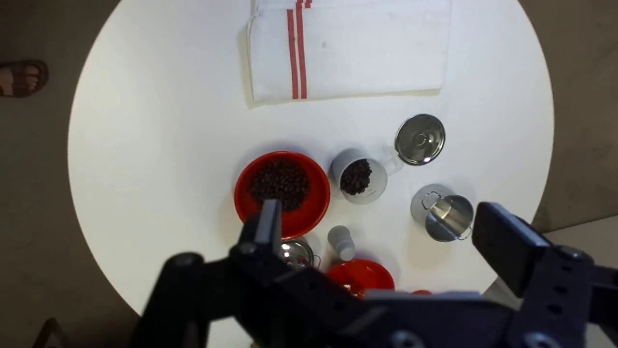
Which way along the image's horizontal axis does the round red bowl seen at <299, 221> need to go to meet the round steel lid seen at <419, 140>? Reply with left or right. right
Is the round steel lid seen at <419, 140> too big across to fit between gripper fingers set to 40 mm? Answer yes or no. Yes.
